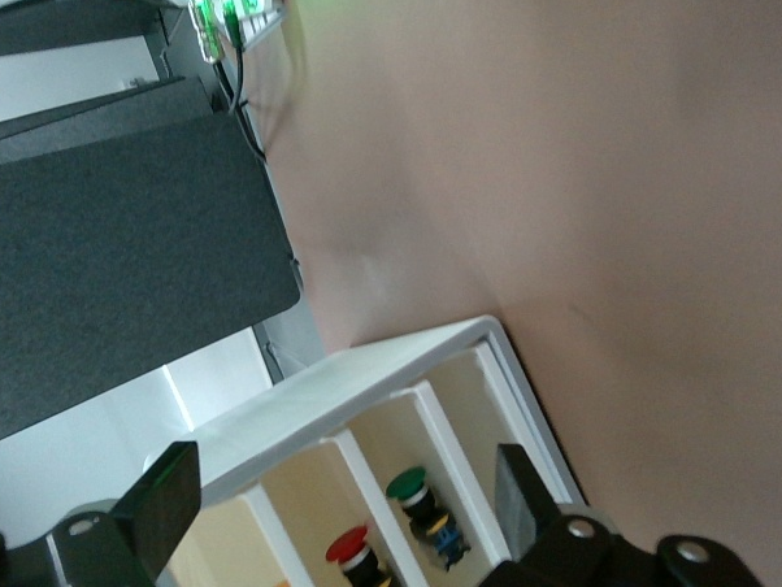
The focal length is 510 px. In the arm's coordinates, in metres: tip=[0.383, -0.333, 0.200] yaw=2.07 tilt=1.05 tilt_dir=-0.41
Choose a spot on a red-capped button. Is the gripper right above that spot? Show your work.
Red-capped button: at (347, 546)
Where the gripper would land: (682, 253)
Error right in the image ≈ -0.085 m
Error up in the image ≈ -0.251 m
Image right, in the arm's axes = (cos(yaw), sin(yaw)) = (cos(2.07), sin(2.07)) = (-0.479, 0.878)
Image up, in the arm's axes = (-sin(yaw), cos(yaw)) = (-0.878, -0.479)
Move = error right × image right + error up × image up = -0.085 × (-0.479, 0.878) + (-0.251) × (-0.878, -0.479) = (0.261, 0.046) m
Target = tip + move = (0.383, -0.333) + (0.261, 0.046) = (0.644, -0.287) m
Length of the move = √(0.261² + 0.046²) = 0.265 m
Lined up (within 0.02 m)? 0.265 ≥ 0.02, so no
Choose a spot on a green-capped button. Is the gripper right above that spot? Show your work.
Green-capped button: at (408, 487)
Where the gripper would land: (682, 253)
Error right in the image ≈ -0.090 m
Error up in the image ≈ -0.239 m
Image right, in the arm's axes = (cos(yaw), sin(yaw)) = (cos(2.07), sin(2.07)) = (-0.479, 0.878)
Image up, in the arm's axes = (-sin(yaw), cos(yaw)) = (-0.878, -0.479)
Move = error right × image right + error up × image up = -0.090 × (-0.479, 0.878) + (-0.239) × (-0.878, -0.479) = (0.253, 0.035) m
Target = tip + move = (0.383, -0.333) + (0.253, 0.035) = (0.636, -0.298) m
Length of the move = √(0.253² + 0.035²) = 0.255 m
Lined up (within 0.02 m)? 0.255 ≥ 0.02, so no
